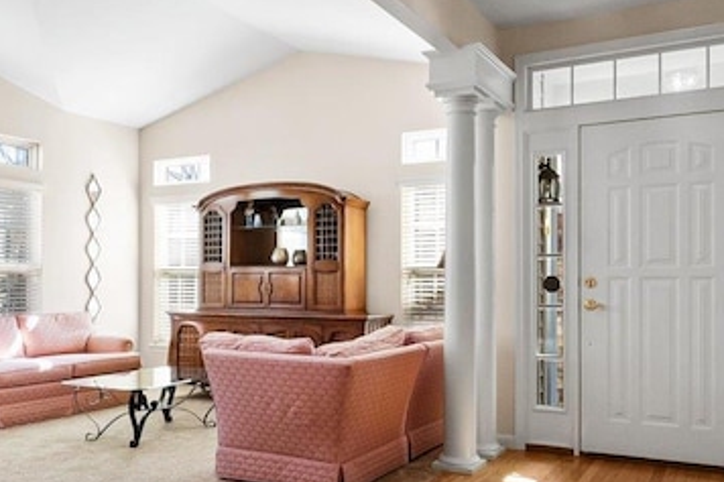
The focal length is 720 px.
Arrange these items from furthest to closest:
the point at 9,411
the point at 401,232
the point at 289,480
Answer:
the point at 401,232 > the point at 9,411 > the point at 289,480

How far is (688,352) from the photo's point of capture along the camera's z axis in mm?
4195

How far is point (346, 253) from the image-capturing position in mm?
6373

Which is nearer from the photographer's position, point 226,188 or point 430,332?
point 430,332

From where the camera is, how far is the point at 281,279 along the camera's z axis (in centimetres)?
665

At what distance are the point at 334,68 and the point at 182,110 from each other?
1.90 meters

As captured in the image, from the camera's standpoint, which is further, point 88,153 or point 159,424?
point 88,153

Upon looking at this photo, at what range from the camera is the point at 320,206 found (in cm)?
651

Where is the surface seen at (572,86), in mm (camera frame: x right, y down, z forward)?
(1360, -989, 4720)

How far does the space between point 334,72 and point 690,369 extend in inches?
167

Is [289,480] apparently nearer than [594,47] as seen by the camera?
Yes

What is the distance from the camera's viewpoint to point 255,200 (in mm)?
7042

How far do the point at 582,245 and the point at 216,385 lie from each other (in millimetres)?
2399

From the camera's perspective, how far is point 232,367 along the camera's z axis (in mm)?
3784

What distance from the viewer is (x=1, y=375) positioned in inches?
216

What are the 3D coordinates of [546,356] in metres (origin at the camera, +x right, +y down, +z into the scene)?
(1.20, 0.76, 4.65)

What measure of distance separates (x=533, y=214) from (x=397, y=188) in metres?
2.03

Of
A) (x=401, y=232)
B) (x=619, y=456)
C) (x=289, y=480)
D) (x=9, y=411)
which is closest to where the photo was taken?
(x=289, y=480)

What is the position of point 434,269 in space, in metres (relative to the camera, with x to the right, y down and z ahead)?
(0.64, 0.26, 6.34)

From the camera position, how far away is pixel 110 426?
5431mm

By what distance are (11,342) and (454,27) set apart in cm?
463

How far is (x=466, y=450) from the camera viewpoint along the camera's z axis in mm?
4211

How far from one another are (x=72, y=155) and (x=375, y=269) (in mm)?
3274
